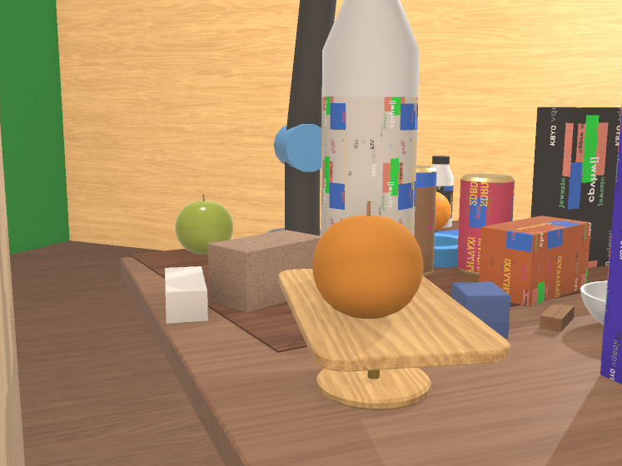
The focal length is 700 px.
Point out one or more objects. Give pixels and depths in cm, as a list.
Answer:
- box [535,257]: 73.1 cm
- block [186,294]: 67.4 cm

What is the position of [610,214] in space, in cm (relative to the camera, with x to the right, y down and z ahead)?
(39.3, -2.5, 91.3)

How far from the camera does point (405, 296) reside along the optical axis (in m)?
0.458

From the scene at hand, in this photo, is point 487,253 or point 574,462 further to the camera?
point 487,253

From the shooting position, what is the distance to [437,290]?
1.807 ft

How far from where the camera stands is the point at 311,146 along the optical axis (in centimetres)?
84.8

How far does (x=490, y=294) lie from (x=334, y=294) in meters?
0.233

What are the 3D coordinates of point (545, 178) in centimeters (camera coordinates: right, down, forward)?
(30.5, -7.1, 90.4)

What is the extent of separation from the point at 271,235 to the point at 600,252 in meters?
0.446

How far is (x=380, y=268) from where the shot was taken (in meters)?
0.443

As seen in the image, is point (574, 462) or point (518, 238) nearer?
point (574, 462)

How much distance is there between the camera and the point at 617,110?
887 mm

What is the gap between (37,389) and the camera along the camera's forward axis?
2046 millimetres

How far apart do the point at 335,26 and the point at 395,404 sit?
0.284 m

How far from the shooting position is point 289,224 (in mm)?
879

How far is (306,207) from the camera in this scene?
0.870 meters

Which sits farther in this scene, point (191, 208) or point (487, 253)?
point (191, 208)

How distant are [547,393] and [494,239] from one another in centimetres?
26.4
